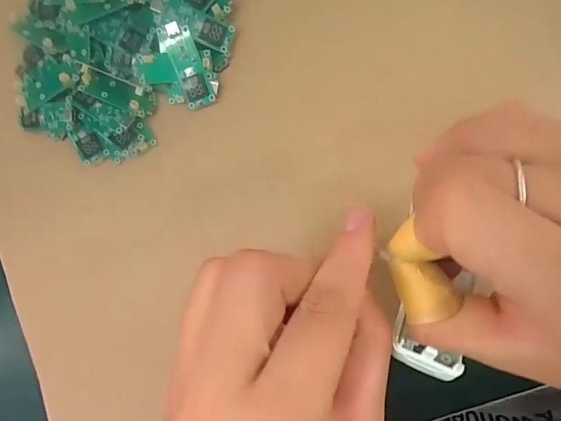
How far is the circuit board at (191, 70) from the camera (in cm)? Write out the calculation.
Endpoints: (167, 22), (207, 105)
Actual size ≈ 5.9 cm
Size in pixels = √((207 - 167)² + (105 - 22)²) = 92 px
Focal length ≈ 380 px
Depth = focal length × actual size / size in pixels = 380 × 5.9 / 92 = 24.4 cm
